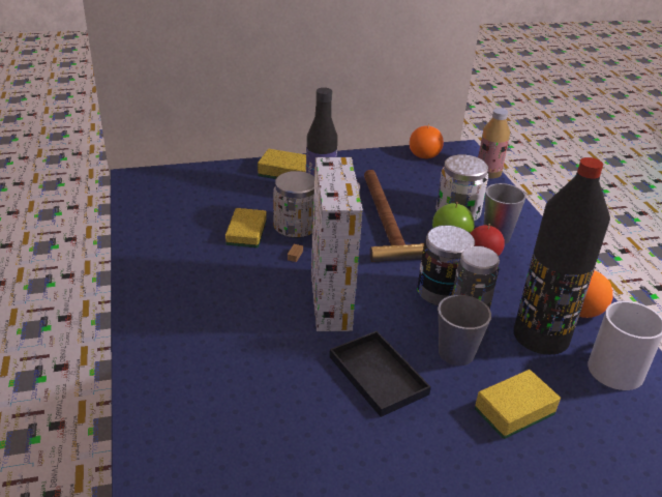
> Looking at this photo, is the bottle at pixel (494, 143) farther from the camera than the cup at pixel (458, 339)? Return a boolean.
true
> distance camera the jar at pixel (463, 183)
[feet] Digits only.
4.4
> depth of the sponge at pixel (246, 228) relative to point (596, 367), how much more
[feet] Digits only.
0.8
